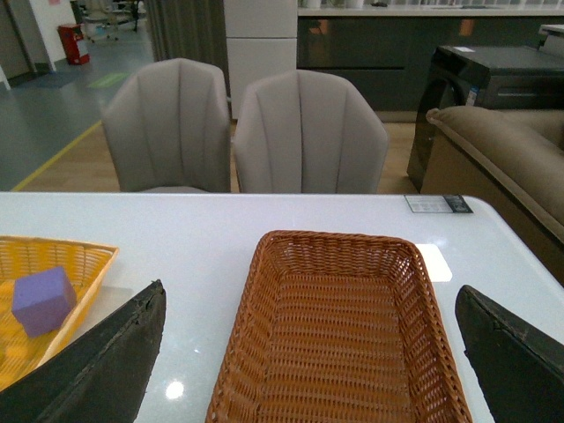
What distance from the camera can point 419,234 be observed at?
0.71 m

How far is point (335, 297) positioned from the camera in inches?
21.35

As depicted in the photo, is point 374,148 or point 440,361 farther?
point 374,148

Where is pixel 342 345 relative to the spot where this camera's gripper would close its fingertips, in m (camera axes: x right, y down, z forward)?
(0.073, 0.151, 0.371)

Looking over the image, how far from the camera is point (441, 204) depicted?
2.647 ft

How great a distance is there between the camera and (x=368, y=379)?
43.1 centimetres

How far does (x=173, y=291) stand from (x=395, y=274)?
0.35 m

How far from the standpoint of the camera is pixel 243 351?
16.42 inches

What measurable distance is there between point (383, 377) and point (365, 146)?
0.74m

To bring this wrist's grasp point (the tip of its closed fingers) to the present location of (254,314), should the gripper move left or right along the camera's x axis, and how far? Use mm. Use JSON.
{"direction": "left", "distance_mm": 45}

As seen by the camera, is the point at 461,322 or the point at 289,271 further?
the point at 289,271

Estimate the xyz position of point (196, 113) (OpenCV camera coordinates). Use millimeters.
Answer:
(-287, -345, 1177)

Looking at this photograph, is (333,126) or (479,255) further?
(333,126)

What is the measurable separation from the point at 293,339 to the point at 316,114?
73.8cm

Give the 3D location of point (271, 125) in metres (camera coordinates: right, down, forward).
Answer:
(-0.031, -0.269, 1.045)

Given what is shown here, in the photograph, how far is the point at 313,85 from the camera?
1018mm

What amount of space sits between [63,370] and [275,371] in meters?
0.41

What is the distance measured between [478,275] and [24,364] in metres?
0.70

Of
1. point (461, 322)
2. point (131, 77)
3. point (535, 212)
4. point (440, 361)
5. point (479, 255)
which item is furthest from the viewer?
point (131, 77)

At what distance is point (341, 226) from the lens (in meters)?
0.73

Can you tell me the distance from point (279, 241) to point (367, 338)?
7.70 inches

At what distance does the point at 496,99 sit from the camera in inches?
63.05

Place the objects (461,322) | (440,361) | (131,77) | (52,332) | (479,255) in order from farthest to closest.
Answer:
(131,77)
(479,255)
(52,332)
(440,361)
(461,322)

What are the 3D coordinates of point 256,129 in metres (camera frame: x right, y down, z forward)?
(-0.076, -0.249, 1.019)

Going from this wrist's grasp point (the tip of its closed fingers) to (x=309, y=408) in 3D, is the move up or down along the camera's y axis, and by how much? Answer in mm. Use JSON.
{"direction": "down", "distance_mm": 198}

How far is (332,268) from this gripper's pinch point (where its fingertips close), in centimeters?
49.1

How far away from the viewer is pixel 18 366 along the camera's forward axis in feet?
1.45
